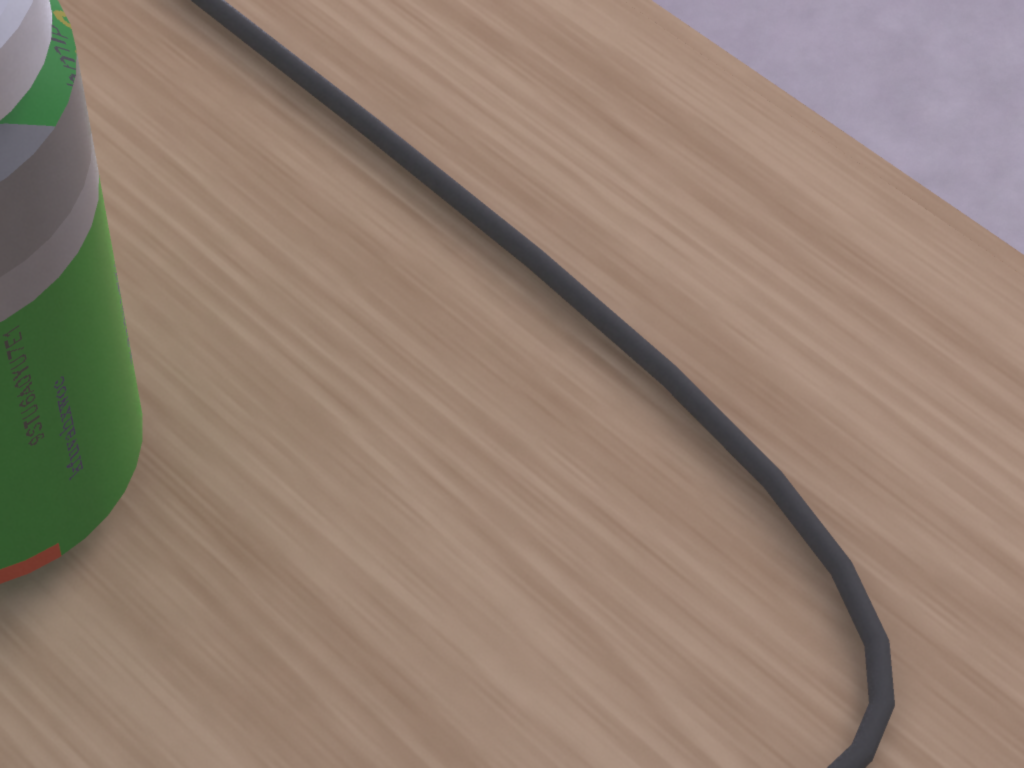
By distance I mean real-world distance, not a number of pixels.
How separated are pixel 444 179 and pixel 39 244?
0.382 feet

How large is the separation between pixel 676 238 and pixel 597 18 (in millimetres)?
59

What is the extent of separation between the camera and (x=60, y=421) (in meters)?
0.404

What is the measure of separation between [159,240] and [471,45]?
7.4cm

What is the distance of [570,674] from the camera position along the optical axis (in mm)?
417

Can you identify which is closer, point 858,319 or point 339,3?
point 858,319

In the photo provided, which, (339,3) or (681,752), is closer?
(681,752)

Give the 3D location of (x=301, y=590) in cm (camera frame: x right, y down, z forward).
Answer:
(-3.3, 3.3, 42.7)

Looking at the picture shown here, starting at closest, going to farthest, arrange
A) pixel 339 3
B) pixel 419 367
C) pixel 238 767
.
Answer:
pixel 238 767, pixel 419 367, pixel 339 3

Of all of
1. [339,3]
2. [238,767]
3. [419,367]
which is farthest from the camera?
[339,3]

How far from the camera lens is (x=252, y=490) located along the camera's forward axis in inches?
17.33

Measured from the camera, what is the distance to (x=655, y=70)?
50.3 cm

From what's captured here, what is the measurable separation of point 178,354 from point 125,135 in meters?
0.055

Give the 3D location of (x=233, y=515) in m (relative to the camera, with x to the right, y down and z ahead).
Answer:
(-0.045, 0.021, 0.437)

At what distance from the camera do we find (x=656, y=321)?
463 millimetres

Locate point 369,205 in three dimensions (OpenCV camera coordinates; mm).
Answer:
(-25, -32, 481)

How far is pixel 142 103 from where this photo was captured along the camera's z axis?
0.498 meters

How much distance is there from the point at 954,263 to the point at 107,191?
15.1cm

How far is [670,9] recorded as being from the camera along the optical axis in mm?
2802

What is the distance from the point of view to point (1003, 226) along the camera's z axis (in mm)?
2600

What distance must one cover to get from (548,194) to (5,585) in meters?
0.122

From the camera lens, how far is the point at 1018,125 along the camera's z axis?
105.84 inches

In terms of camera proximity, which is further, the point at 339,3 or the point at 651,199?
the point at 339,3
